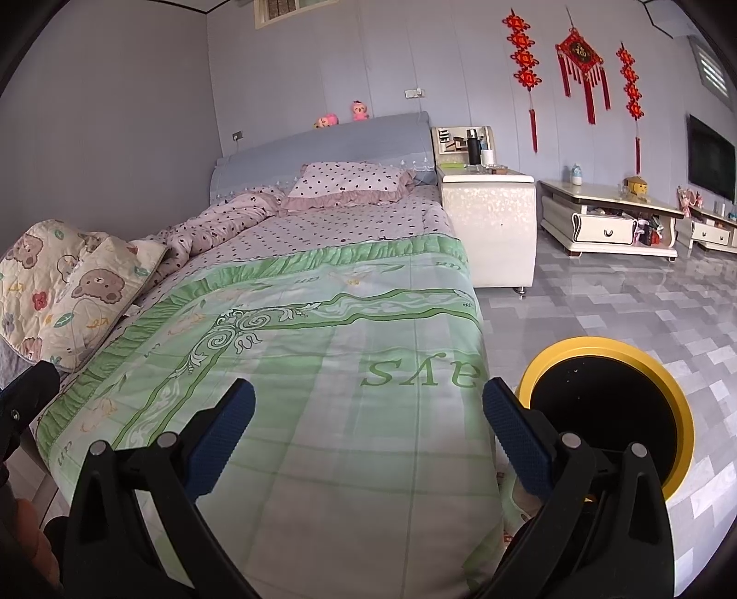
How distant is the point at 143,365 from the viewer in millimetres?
476

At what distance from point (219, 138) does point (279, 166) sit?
104.4 centimetres

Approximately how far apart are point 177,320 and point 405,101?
7.431 ft

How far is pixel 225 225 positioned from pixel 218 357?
1.233 metres

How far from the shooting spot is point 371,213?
1.392m

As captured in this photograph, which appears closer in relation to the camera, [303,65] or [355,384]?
[355,384]

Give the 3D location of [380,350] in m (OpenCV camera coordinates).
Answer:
(0.016, 0.077, 0.425)

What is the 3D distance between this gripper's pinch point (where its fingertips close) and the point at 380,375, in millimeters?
258

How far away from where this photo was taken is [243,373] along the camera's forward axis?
0.432 meters

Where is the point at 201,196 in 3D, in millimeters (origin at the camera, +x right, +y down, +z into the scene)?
(-1569, -960, 2187)

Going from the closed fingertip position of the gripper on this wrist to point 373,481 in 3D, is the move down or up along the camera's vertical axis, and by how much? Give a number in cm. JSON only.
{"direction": "down", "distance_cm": 14.5}

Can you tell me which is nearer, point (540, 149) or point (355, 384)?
point (355, 384)

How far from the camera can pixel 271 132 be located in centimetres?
222.3

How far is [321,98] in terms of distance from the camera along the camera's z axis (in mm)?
2003

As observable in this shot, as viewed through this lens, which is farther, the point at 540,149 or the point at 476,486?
the point at 540,149

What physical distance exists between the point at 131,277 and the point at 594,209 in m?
2.682

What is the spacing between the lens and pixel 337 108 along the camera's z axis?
2035mm

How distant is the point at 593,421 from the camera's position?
32.2 centimetres

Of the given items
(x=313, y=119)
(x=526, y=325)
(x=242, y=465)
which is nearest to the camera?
(x=242, y=465)

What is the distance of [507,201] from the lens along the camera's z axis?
114.0 centimetres

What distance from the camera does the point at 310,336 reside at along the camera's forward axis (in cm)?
50.0

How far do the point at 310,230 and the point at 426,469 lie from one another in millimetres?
1216

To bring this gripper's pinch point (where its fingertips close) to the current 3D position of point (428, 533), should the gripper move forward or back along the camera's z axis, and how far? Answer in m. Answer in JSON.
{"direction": "forward", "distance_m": 0.055}

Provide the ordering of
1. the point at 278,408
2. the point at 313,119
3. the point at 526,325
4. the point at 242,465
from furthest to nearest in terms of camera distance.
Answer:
1. the point at 313,119
2. the point at 526,325
3. the point at 278,408
4. the point at 242,465

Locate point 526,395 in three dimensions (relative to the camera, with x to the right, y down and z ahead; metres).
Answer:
(0.175, 0.107, 0.268)

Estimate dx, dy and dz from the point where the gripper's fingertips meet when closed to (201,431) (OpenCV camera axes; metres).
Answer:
(-0.054, 0.005, -0.059)

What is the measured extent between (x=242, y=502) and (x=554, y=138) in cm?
281.1
